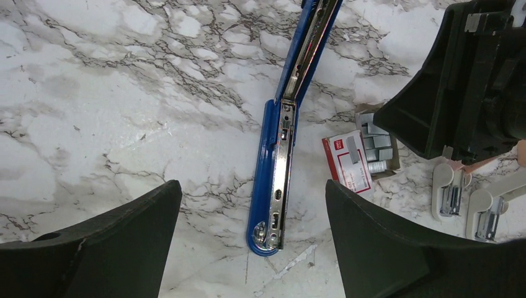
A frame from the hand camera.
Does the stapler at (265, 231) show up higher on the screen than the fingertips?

No.

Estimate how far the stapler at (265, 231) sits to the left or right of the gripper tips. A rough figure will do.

For the stapler at (265, 231): 8 mm to the right.

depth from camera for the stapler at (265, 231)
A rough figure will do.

243 mm from the camera.

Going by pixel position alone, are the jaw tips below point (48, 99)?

Yes.

